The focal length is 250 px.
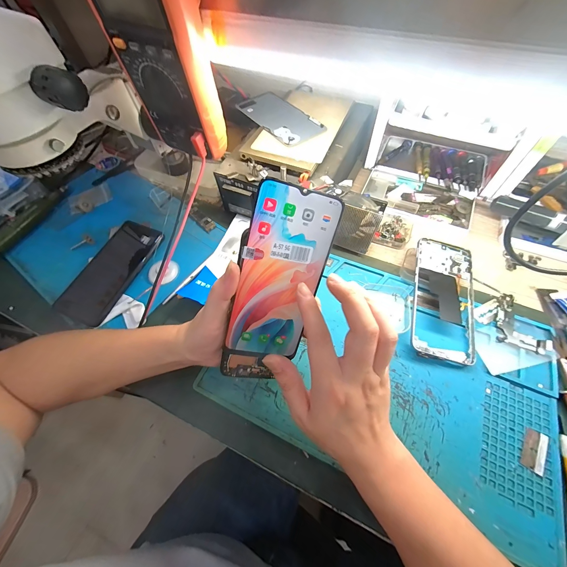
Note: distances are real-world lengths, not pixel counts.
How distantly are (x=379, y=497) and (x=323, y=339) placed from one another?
133 mm

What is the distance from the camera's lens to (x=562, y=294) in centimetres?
33.9

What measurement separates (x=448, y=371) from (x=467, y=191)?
304mm

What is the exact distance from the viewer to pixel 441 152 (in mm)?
487

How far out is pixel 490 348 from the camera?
30.8 cm

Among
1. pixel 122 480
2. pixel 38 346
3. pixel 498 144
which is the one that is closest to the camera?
pixel 38 346

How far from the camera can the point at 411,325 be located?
316mm

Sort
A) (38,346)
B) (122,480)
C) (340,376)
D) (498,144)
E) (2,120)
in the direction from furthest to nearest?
(122,480)
(498,144)
(38,346)
(2,120)
(340,376)

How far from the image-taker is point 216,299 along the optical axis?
0.715 feet

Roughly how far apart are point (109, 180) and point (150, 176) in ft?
0.280

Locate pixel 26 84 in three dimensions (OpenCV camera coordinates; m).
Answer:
(-0.231, -0.179, 0.228)

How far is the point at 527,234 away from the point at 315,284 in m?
0.402

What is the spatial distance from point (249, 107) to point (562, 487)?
614mm

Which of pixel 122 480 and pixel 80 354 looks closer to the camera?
pixel 80 354

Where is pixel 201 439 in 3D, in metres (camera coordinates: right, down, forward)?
(-0.302, 0.576, 0.936)

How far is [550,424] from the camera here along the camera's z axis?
0.269 m

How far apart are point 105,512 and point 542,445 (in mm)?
1185

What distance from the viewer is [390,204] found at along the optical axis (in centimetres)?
44.0

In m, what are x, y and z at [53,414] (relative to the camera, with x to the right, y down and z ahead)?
(-0.831, 0.472, 0.916)

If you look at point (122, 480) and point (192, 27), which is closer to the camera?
point (192, 27)

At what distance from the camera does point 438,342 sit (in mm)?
322

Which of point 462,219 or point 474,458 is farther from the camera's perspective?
point 462,219

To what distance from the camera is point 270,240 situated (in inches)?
8.20
